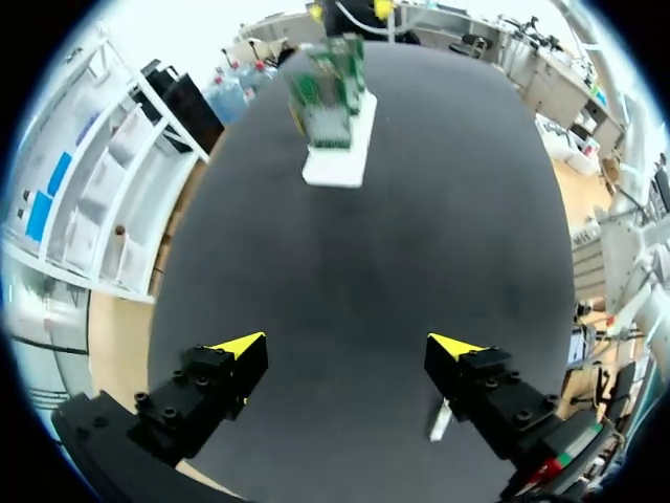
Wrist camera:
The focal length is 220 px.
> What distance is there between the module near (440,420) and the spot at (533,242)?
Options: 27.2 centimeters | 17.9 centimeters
27.2 centimeters
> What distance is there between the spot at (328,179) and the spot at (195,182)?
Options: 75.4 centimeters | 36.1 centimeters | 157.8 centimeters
157.8 centimeters
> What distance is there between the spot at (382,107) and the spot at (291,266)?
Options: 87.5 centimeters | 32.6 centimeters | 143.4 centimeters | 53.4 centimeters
32.6 centimeters
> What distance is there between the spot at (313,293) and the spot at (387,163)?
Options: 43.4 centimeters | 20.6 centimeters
20.6 centimeters
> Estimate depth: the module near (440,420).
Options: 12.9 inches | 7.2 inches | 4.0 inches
7.2 inches
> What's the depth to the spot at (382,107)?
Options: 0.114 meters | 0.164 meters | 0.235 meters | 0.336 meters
0.336 meters
